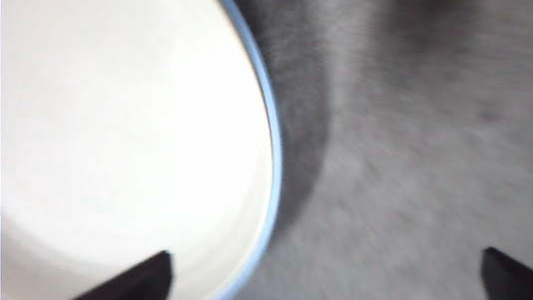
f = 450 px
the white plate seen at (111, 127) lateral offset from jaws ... 9.9cm left.
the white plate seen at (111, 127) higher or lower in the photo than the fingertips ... Higher.
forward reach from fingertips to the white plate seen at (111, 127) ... 9.3cm.
